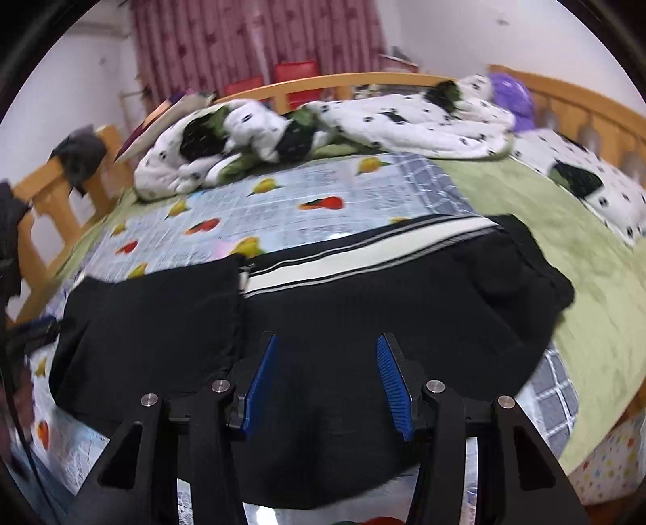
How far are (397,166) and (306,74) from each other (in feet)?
6.111

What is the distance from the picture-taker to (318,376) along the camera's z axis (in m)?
0.199

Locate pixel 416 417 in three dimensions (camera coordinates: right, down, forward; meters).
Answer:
(0.027, 0.044, 0.065)

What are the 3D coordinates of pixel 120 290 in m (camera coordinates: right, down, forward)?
(-0.344, 0.024, 0.309)

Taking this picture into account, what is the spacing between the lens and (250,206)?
48.2cm

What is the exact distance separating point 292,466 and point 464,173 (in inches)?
25.43

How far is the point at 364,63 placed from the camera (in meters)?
1.706

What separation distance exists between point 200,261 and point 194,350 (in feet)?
0.666

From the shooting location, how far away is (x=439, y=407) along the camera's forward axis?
65mm

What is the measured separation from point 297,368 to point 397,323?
3.88 inches

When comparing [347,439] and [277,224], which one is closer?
[347,439]

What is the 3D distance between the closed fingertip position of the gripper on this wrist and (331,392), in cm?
8.1

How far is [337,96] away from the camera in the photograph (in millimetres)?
864

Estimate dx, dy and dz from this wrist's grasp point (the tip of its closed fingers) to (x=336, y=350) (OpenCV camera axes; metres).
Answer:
(0.006, 0.030, 0.087)

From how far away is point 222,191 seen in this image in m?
0.564

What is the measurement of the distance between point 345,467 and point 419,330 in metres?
0.132

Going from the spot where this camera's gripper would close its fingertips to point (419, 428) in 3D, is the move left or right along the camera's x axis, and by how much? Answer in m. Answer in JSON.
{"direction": "right", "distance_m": 0.026}

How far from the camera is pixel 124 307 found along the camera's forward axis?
0.277 m

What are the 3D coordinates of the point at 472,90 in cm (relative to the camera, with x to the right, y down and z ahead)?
(60.8, -78.1, 69.6)

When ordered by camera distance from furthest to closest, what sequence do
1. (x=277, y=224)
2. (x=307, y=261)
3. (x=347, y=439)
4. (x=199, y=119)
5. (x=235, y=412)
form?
(x=199, y=119) → (x=277, y=224) → (x=307, y=261) → (x=347, y=439) → (x=235, y=412)

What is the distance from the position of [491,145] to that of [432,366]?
0.777m

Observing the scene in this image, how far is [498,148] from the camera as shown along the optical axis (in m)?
0.584

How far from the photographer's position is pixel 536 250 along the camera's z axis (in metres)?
0.212

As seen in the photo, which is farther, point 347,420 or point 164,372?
point 164,372

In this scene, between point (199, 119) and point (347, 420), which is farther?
point (199, 119)

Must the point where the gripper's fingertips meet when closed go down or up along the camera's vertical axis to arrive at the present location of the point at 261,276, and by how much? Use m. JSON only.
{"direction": "up", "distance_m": 0.035}

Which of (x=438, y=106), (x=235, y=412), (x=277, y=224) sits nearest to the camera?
(x=235, y=412)
